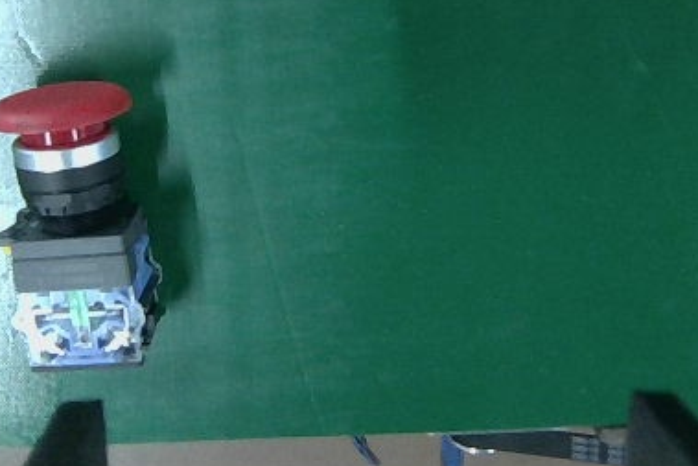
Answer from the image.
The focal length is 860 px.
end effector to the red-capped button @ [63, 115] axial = 77 mm.
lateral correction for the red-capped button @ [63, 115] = Left.
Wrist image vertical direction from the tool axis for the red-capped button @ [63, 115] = Up.
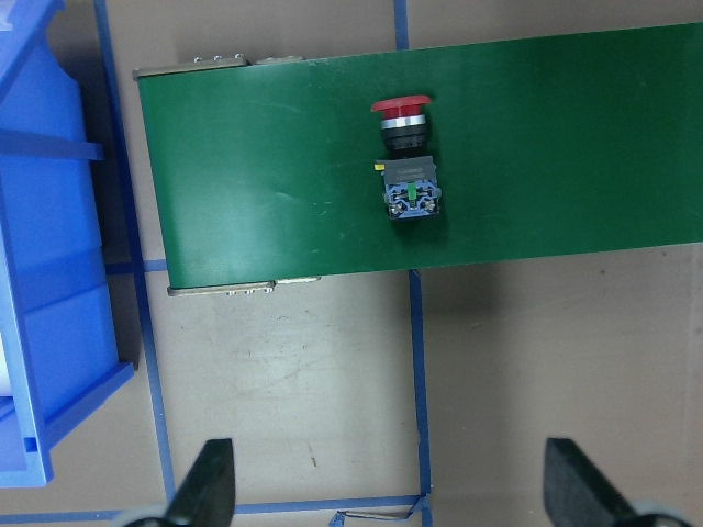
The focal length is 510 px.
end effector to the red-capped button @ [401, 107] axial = 203 mm.
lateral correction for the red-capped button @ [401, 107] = Right.
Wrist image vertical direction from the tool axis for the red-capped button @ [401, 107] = Up.
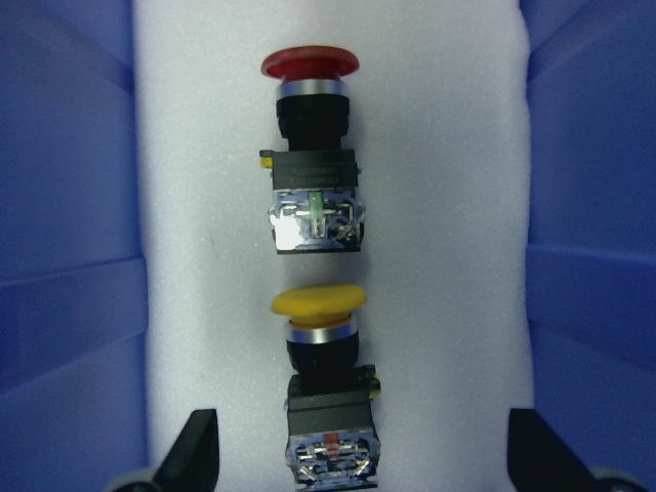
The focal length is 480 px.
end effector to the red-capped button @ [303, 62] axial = 28 mm.
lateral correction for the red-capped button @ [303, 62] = Left.
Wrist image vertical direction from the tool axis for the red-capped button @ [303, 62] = Up.
